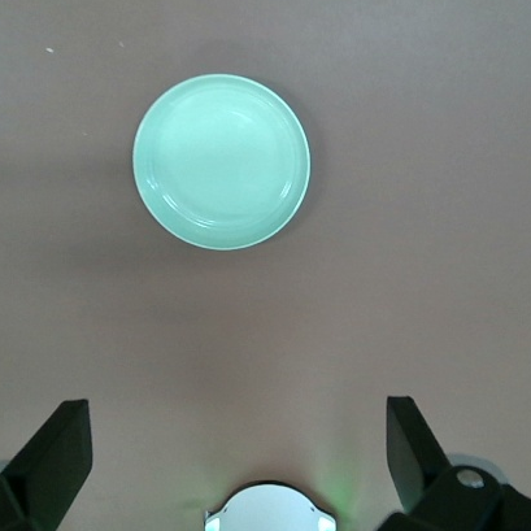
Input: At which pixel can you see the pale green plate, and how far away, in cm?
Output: (222,161), 58.3 cm
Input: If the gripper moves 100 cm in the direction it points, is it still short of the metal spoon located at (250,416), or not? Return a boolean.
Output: Not found.
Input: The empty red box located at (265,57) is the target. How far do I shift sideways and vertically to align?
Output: Not in the image.
